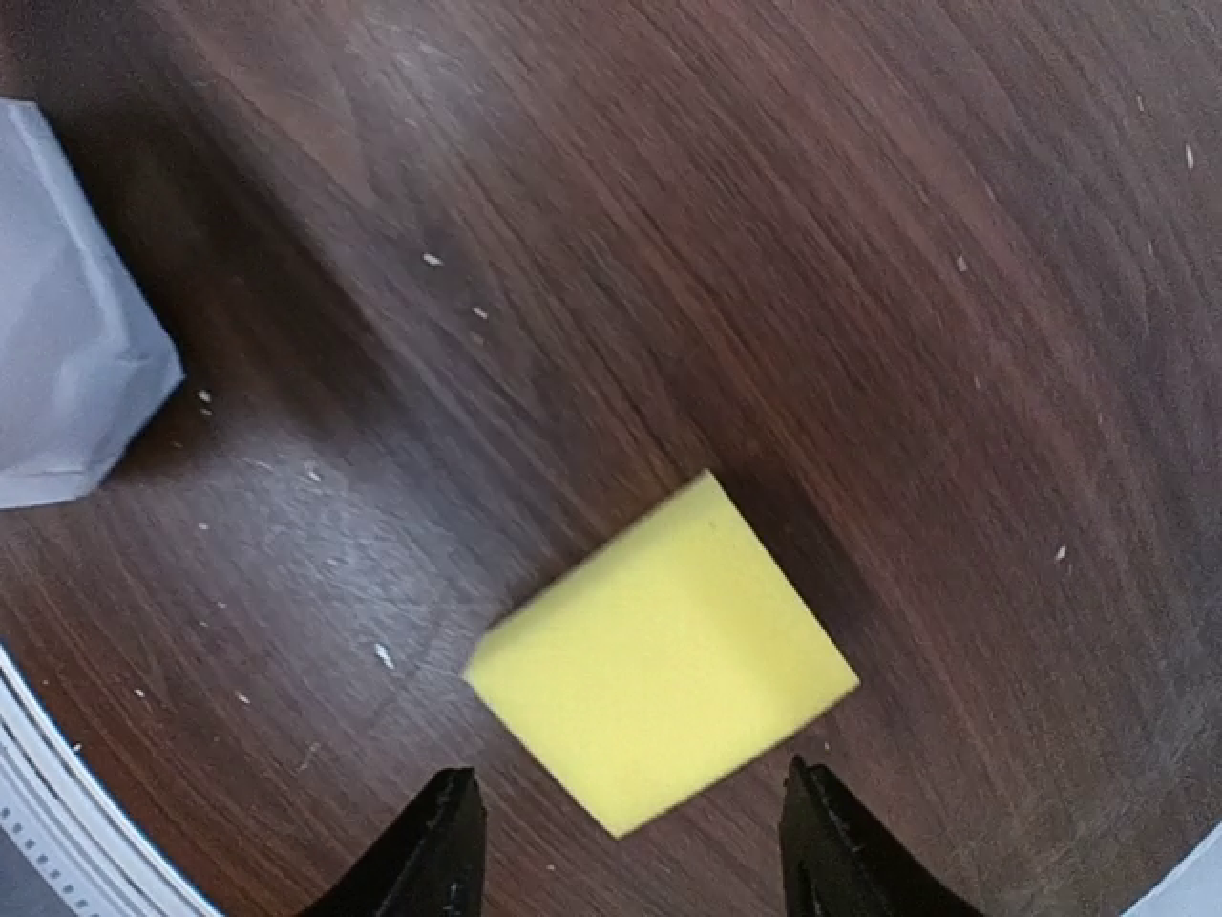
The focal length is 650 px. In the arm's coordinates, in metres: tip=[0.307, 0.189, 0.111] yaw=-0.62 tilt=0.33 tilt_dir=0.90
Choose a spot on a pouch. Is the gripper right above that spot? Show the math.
Pouch: at (58, 363)
Going straight down, the gripper lands at: (625, 646)
Offset right in the image ≈ -0.147 m
Offset up in the image ≈ 0.079 m
Image right, in the arm's axes = (cos(yaw), sin(yaw)) = (cos(-0.62), sin(-0.62)) = (0.814, -0.581)
Image up, in the arm's axes = (-sin(yaw), cos(yaw)) = (0.581, 0.814)
Move = offset right × image right + offset up × image up = -0.147 × (0.814, -0.581) + 0.079 × (0.581, 0.814) = (-0.074, 0.150) m
Target = tip + move = (0.307, 0.189) + (-0.074, 0.150) = (0.233, 0.339) m
Distance to move = √((-0.074)² + 0.150²) = 0.167 m
Lined up (within 0.02 m)? 0.167 ≥ 0.02, so no
